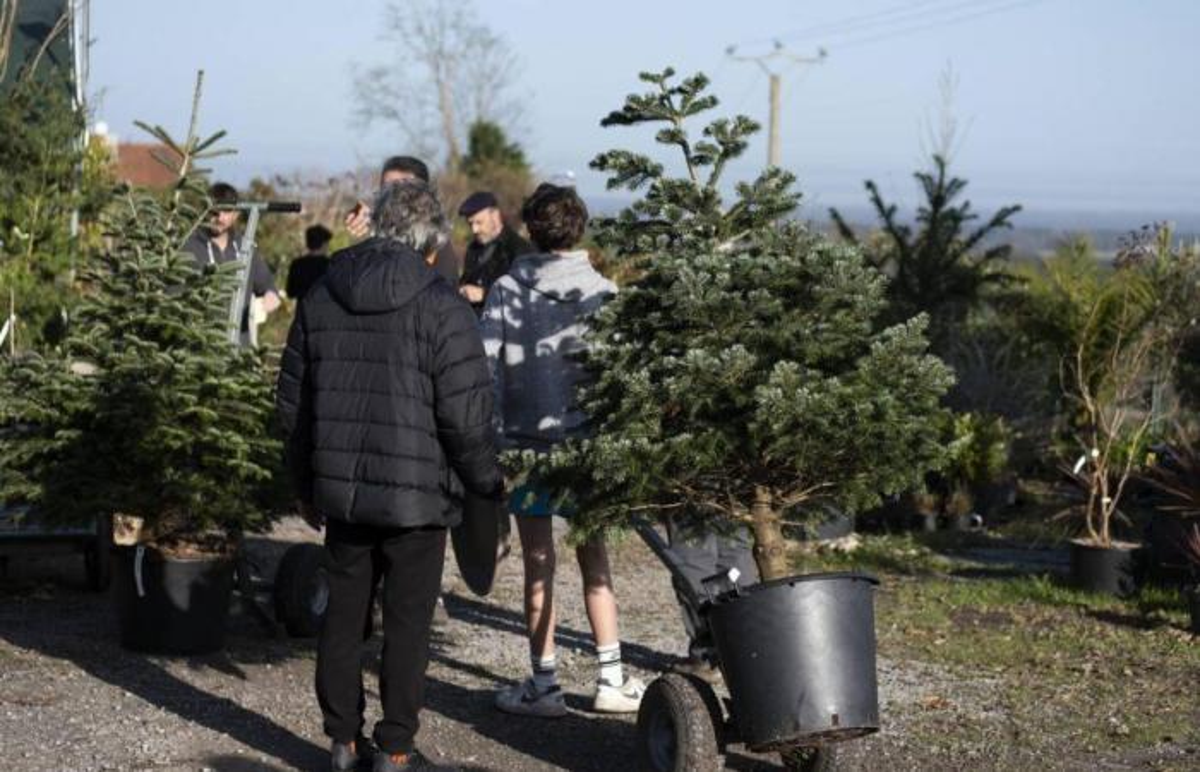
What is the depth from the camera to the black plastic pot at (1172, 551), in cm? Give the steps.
Edge pixels: (1172, 512), (1172, 584)
True size across the line of sight: about 36.6 cm
Apparent size = 584 - 512 = 72 px
Focal length: about 1850 px
Depth = focal length * true size / apparent size = 1850 * 36.6 / 72 = 940.4 cm
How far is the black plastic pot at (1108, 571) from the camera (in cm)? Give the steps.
Edge pixels: (1069, 565), (1135, 565)
True size across the line of sight: about 34.2 cm
Apparent size = 1135 - 1069 = 66 px
Depth = focal length * true size / apparent size = 1850 * 34.2 / 66 = 958.6 cm
